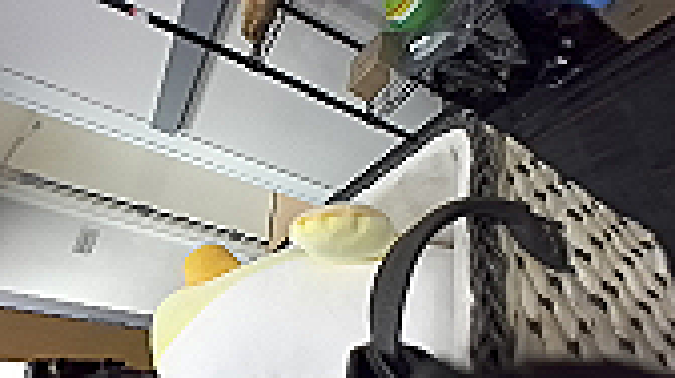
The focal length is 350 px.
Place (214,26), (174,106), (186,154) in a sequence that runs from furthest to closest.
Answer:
(186,154), (174,106), (214,26)

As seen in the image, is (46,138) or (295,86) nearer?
(295,86)

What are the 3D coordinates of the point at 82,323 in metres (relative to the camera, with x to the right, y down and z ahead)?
(-0.876, 0.470, 1.245)

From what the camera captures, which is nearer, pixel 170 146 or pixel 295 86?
pixel 295 86

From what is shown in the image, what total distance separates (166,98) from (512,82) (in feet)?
4.61

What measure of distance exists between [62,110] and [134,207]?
1.24m

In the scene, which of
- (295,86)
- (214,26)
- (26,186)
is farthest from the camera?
(26,186)

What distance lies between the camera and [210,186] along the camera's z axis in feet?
10.27

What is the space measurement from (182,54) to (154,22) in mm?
495

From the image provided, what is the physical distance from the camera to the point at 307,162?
6.718 feet

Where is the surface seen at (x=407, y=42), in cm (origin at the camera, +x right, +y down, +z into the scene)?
(24.3, -45.6, 106.5)

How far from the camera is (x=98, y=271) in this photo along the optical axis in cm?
258.4

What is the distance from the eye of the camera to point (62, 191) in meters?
2.59

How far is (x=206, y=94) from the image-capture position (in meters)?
1.62

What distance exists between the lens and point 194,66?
1.44 meters

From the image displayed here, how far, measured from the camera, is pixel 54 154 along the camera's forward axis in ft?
8.51

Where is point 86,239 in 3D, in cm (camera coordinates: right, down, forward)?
(-181.9, 35.6, 263.2)

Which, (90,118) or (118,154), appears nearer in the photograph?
(90,118)

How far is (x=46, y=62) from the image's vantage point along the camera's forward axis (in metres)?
1.50

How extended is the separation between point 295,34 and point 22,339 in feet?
4.72

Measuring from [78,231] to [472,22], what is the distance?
2934 millimetres

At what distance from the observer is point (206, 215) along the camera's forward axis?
10.070 ft

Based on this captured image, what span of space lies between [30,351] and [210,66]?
123.7cm
